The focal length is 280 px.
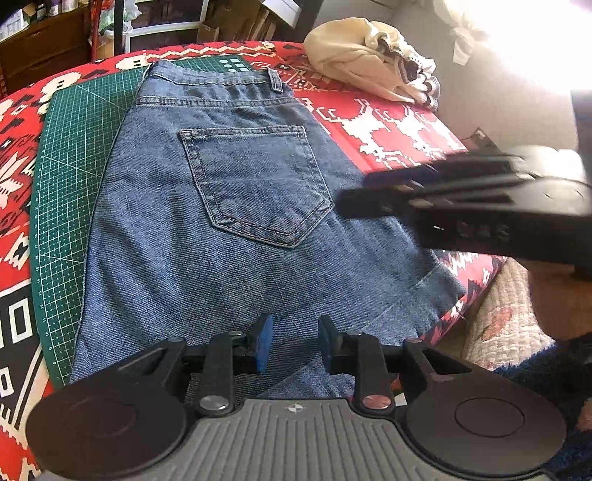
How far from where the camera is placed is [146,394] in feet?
0.187

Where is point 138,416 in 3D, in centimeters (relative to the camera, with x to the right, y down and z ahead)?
(-3.7, 3.7, 4.8)

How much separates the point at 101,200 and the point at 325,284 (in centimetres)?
17.4

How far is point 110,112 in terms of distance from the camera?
22.6 centimetres

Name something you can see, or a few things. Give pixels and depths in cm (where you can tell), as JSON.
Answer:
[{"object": "dark fuzzy sleeve", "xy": [555, 370]}, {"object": "green cutting mat", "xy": [74, 155], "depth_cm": 18.7}, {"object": "red patterned cloth", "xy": [400, 125], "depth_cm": 37.8}]

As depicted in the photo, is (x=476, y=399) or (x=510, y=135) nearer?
(x=476, y=399)

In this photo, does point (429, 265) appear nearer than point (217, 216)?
No

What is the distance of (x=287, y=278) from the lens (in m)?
0.186

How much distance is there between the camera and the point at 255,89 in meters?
0.265

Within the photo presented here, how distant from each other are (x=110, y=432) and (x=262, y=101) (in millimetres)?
301

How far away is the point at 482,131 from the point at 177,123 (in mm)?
1530

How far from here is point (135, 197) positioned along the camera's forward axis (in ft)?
0.565

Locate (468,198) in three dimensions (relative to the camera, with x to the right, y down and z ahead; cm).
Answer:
(6.8, -2.3, 9.2)

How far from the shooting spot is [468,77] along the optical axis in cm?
101.3

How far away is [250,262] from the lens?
184mm

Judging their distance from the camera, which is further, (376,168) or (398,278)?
(376,168)

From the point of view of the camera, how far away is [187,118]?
217 mm

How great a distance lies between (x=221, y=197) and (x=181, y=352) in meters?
0.138
